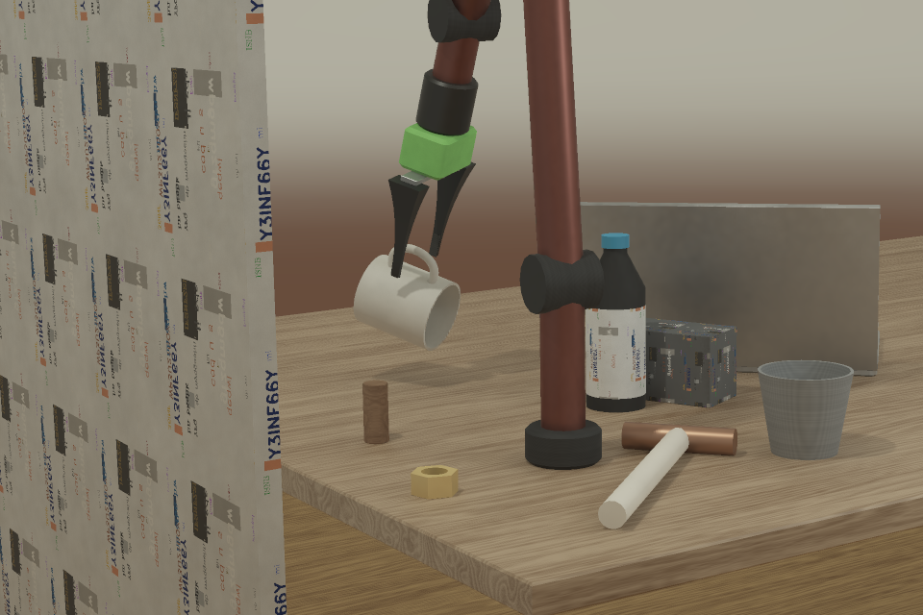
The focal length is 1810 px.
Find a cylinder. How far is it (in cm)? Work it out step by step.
Pixel: (375, 411)
Endpoints: (374, 380), (376, 443)
Span in the image = sqrt((376 - 374)^2 + (443 - 380)^2) = 63 px
True span ≈ 6.4 cm
Depth = focal length * true span / span in the image = 1810 * 6.4 / 63 = 183.9 cm
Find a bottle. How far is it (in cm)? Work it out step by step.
Pixel: (616, 333)
Endpoints: (615, 233), (615, 411)
Span in the image = 411 - 233 = 178 px
True span ≈ 19.2 cm
Depth = focal length * true span / span in the image = 1810 * 19.2 / 178 = 195.2 cm
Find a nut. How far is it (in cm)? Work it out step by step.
Pixel: (435, 481)
Endpoints: (410, 484), (457, 480)
Span in the image = sqrt((457 - 410)^2 + (484 - 480)^2) = 47 px
True span ≈ 4.3 cm
Depth = focal length * true span / span in the image = 1810 * 4.3 / 47 = 165.6 cm
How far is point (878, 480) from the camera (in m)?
1.666
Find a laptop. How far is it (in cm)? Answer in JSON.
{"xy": [758, 274], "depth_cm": 206.2}
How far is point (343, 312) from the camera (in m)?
2.563
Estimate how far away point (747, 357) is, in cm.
211.7
